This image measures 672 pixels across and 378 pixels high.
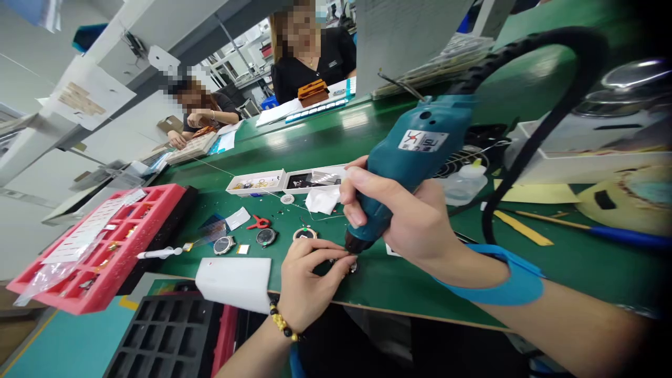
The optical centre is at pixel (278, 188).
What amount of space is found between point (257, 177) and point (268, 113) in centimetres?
67.2

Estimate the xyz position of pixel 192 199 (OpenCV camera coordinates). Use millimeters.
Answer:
(-292, 49, 556)

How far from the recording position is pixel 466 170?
7.89 inches

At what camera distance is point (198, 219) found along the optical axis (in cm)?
50.2

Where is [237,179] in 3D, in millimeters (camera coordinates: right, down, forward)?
(-126, -36, 499)

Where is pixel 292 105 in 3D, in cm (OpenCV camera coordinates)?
(7.2, -56.9, 83.9)

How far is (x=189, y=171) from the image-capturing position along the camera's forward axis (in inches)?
40.19

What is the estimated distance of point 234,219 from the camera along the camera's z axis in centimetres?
43.0

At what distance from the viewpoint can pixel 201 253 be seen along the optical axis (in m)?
0.40

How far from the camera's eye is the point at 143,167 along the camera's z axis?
3.427 ft

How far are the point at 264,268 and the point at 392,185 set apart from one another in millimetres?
288

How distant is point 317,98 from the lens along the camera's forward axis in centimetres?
72.7

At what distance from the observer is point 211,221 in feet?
1.55

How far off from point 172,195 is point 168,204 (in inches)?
1.25

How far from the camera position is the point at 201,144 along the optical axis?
2.935ft
